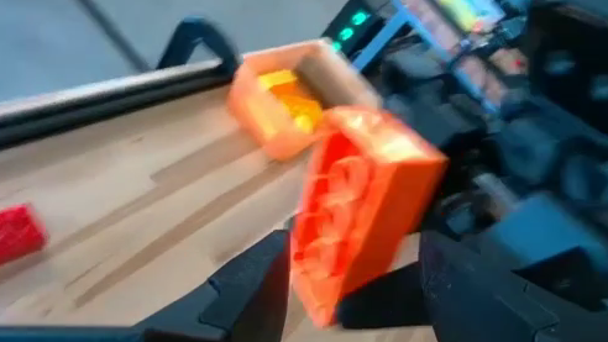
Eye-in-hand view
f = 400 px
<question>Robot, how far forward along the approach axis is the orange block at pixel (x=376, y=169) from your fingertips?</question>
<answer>It's 1.4 centimetres.</answer>
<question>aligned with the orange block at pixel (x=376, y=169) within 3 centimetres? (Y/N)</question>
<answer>Y</answer>
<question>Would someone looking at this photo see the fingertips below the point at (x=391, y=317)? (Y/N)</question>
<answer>N.</answer>
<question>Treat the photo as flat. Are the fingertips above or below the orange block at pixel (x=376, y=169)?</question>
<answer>The fingertips appear below the orange block at pixel (x=376, y=169) in the photo.</answer>
